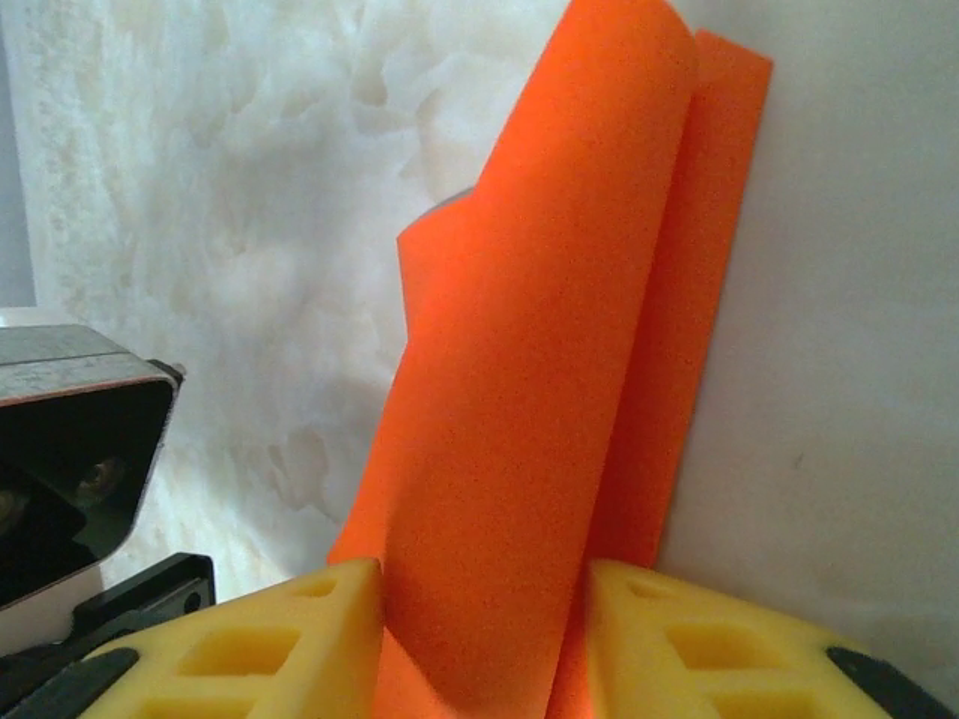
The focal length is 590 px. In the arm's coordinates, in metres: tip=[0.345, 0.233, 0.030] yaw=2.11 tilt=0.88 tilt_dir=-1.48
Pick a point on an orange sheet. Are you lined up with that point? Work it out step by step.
Orange sheet: pixel (684, 288)
Where the gripper would land if it went straight down: (483, 588)
Gap right in the picture ≈ 0.025 m
Gap up in the picture ≈ 0.047 m
Picture right, in the arm's axes = (cos(yaw), sin(yaw)) = (cos(2.11), sin(2.11)) = (-0.513, 0.858)
Picture up, in the arm's axes = (-sin(yaw), cos(yaw)) = (-0.858, -0.513)
Move = gap right × picture right + gap up × picture up = 0.025 × (-0.513, 0.858) + 0.047 × (-0.858, -0.513) = (-0.053, -0.003) m
New position = tip + move = (0.345, 0.233) + (-0.053, -0.003) = (0.292, 0.230) m
Length of the move = √((-0.053)² + (-0.003)²) = 0.053 m
Lined up (within 0.02 m)? 0.053 ≥ 0.02, so no
